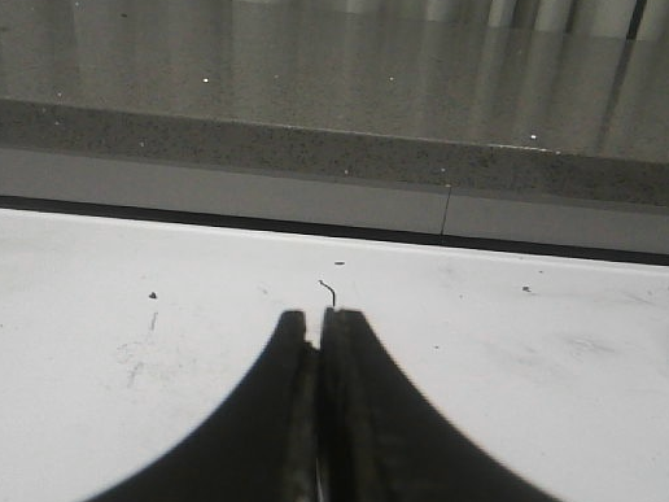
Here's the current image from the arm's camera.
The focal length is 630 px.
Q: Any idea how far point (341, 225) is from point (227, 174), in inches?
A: 4.2 inches
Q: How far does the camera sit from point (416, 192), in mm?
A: 531 millimetres
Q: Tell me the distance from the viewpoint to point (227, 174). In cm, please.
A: 52.6 centimetres
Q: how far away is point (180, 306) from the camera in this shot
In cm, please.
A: 43.7 centimetres
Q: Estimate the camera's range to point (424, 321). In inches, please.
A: 17.7 inches
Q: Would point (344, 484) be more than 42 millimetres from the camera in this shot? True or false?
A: true
